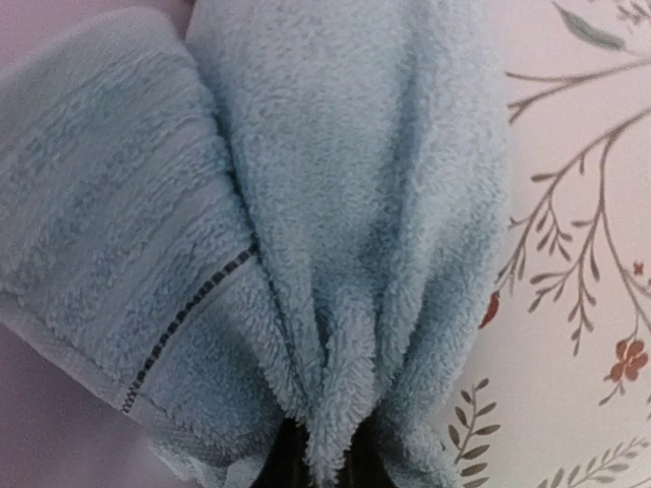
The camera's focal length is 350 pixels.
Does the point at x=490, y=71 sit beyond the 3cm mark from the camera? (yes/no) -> Yes.
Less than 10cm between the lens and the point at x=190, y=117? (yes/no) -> Yes.
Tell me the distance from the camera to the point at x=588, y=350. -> 7.3cm.
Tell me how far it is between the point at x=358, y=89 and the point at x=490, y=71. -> 4.0cm.
